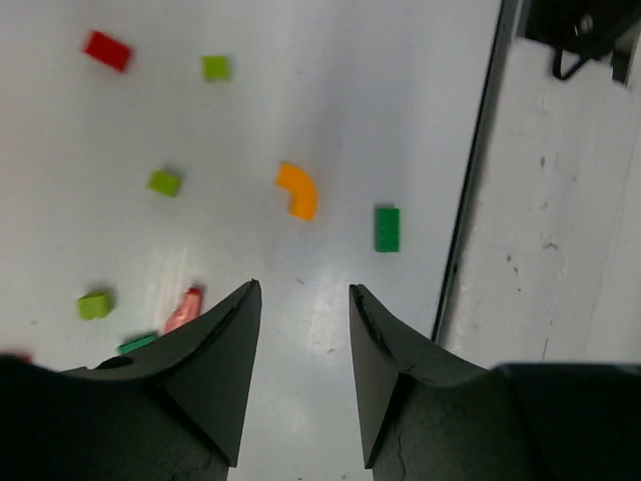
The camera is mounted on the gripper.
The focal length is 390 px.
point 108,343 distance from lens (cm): 26.5
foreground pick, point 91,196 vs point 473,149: point 91,196
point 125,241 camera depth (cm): 26.0
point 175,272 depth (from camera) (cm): 26.8
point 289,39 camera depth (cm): 26.3
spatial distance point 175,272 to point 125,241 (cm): 3.8
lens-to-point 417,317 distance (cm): 30.1
